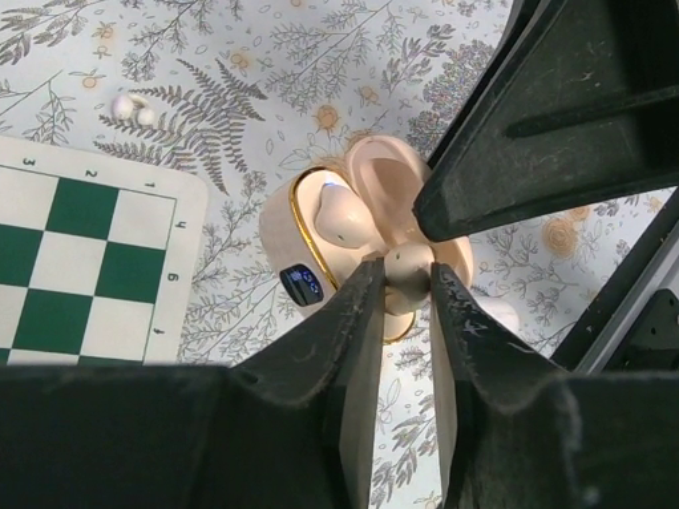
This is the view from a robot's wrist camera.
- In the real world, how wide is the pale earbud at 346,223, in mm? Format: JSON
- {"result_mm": 17}
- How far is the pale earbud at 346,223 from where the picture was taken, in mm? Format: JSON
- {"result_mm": 151}
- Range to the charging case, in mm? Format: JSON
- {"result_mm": 149}
